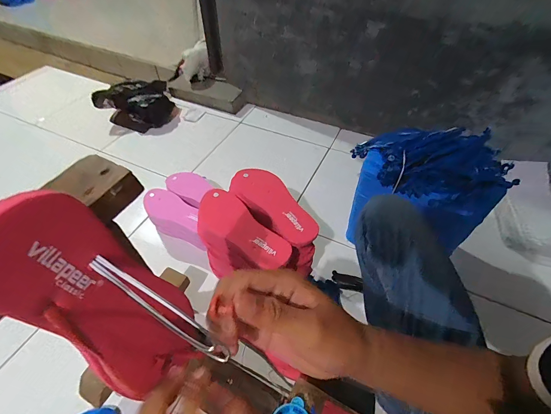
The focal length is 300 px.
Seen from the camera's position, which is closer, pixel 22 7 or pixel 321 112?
pixel 321 112

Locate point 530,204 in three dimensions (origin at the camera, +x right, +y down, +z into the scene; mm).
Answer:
(748, -8, 868)

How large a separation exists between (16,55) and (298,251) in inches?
92.01

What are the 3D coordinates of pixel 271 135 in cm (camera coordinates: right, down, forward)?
(-1.7, -28.5, 117.7)

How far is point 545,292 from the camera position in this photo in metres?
0.720

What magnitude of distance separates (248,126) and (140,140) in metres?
0.434

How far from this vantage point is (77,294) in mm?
211

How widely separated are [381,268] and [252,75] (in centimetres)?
97.1

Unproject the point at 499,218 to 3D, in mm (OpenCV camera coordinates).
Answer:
(652, 33, 862)

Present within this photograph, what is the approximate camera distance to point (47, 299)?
19.6 centimetres

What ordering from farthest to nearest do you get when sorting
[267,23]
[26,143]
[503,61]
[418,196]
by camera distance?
[26,143] > [267,23] > [503,61] > [418,196]

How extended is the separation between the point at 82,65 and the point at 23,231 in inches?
80.99

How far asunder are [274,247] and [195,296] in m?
0.301

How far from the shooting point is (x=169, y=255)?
2.713 ft

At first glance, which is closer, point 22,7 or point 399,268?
point 399,268

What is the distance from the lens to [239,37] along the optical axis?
3.591 ft

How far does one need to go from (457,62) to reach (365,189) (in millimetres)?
570

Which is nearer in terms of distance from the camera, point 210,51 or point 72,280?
point 72,280

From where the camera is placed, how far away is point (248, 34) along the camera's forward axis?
107.0cm

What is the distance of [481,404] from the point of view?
29.6 centimetres

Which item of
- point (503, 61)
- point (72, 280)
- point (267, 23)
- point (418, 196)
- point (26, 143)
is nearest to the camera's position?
point (72, 280)

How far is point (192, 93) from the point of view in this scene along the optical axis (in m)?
1.258

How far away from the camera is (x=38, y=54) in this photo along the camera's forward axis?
1.843 metres
